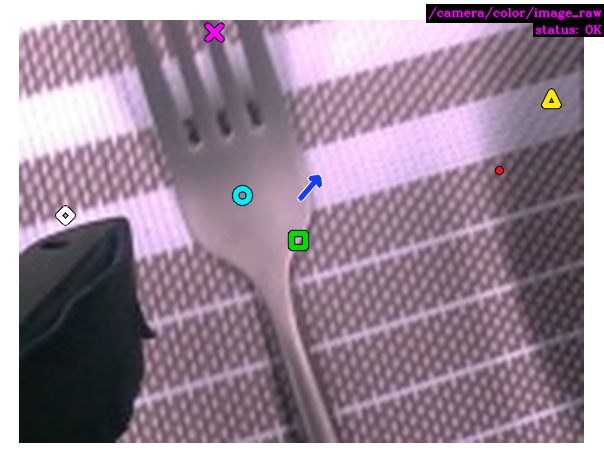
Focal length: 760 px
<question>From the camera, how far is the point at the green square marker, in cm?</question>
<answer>The depth of the point at the green square marker is 14.0 centimetres.</answer>
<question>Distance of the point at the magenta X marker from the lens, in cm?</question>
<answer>Relative to the camera, the point at the magenta X marker sits at a depth of 14.0 centimetres.</answer>
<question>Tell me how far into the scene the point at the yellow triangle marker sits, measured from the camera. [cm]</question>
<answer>Seen from the camera, the point at the yellow triangle marker lies at a depth of 14.4 centimetres.</answer>
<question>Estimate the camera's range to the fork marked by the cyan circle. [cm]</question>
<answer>The distance from the camera to the fork marked by the cyan circle is 14.0 centimetres.</answer>
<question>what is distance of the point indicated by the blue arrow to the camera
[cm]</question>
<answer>The camera is separated from the point indicated by the blue arrow by 14.2 centimetres.</answer>
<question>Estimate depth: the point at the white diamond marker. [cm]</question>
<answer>The point at the white diamond marker has a depth from the camera of 14.1 centimetres.</answer>
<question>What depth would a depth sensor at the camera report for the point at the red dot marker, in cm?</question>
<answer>The z-distance from the camera to the point at the red dot marker is 14.3 centimetres.</answer>
